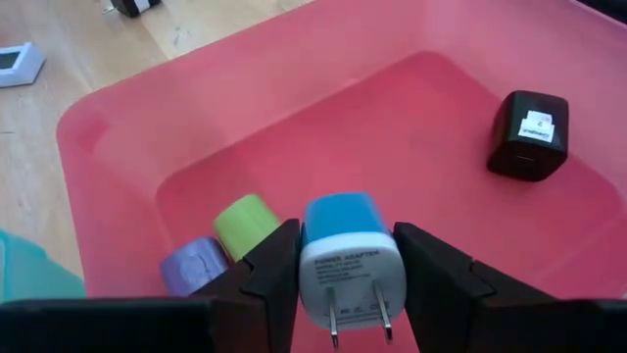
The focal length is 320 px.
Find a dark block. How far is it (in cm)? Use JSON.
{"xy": [530, 130], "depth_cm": 16.2}
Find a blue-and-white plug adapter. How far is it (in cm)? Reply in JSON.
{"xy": [351, 271], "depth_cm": 8.3}
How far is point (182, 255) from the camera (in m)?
0.143
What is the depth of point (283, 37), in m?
0.182
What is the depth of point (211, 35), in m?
0.280
